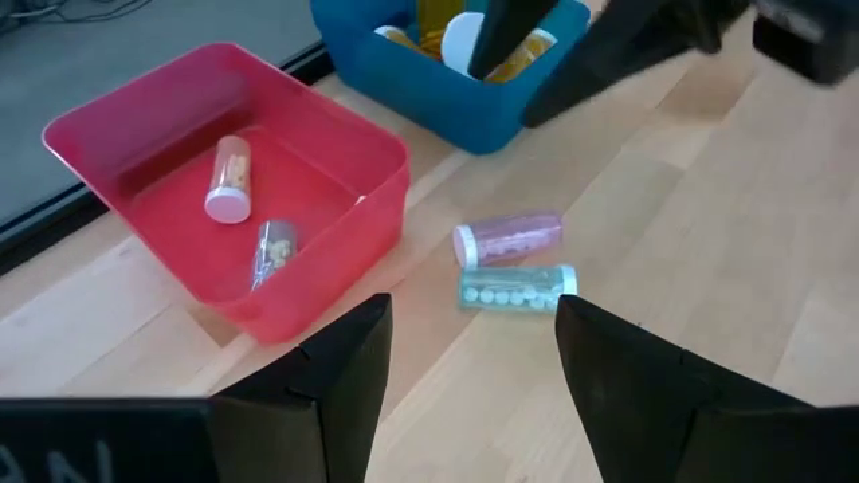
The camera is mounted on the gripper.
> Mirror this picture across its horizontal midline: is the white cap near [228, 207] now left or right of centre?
left
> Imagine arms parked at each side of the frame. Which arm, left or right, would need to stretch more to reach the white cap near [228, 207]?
right
